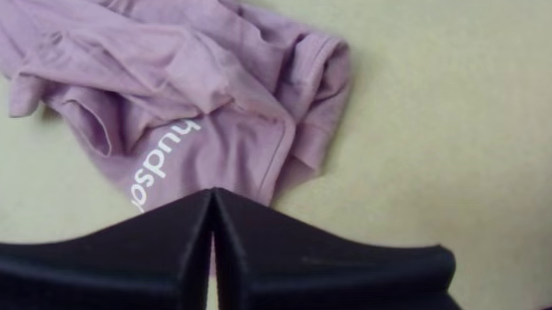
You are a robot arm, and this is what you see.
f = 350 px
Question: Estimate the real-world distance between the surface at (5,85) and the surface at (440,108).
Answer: about 14.1 in

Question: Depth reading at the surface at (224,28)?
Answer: about 7.1 in

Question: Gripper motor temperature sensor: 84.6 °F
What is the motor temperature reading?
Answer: The gripper motor temperature reads 84.6 °F.

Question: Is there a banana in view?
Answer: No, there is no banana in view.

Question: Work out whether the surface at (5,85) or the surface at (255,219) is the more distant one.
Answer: the surface at (5,85)

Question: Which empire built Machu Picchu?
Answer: Machu Picchu was built by the Inca Empire.

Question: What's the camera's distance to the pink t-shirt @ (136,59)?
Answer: about 7.1 in

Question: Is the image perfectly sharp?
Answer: No, the image looks somewhat soft and grainy.

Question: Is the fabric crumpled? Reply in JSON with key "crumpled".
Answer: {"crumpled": true}

